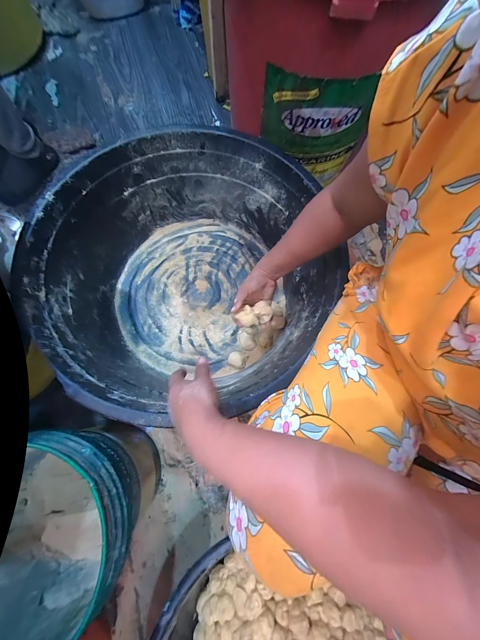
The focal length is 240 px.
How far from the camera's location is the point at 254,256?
79.9cm

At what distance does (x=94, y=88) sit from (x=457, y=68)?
1456mm

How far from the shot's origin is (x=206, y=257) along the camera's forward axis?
2.606ft

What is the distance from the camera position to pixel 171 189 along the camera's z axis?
0.722 metres

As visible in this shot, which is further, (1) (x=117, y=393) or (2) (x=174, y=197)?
(2) (x=174, y=197)

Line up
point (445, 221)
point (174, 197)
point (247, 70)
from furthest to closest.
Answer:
point (174, 197) > point (247, 70) > point (445, 221)

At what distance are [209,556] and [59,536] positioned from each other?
0.345m

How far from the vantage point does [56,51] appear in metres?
1.141

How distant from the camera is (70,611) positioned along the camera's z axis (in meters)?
0.376

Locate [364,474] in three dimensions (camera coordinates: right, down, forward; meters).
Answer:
(0.097, 0.120, 0.185)

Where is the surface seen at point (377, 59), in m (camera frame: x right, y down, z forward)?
(0.243, -0.461, 0.422)

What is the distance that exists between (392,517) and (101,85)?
1613 mm

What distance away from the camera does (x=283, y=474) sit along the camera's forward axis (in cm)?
19.2

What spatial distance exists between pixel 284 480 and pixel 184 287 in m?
0.657

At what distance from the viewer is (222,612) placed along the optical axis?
51.0 cm

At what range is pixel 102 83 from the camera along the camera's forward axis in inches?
41.13

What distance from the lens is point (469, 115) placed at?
0.466 feet

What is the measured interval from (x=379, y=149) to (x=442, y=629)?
12.69 inches

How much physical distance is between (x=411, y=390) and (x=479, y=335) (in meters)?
0.113

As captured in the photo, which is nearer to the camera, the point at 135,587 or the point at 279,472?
the point at 279,472

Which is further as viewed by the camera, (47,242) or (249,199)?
(249,199)

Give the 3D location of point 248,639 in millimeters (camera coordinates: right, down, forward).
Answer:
(17, 639, 477)

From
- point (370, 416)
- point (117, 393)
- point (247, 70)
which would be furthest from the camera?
point (247, 70)
